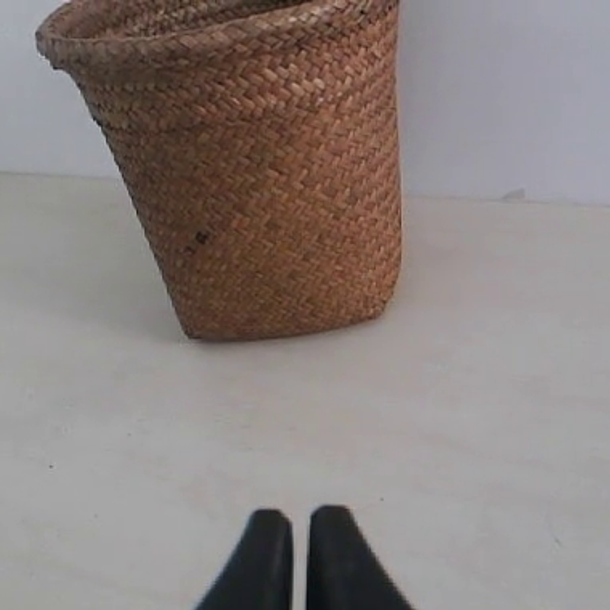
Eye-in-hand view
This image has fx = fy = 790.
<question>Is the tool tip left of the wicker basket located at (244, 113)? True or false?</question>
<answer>False.</answer>
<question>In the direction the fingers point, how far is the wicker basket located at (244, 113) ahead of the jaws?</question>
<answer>Approx. 39.4 centimeters.</answer>
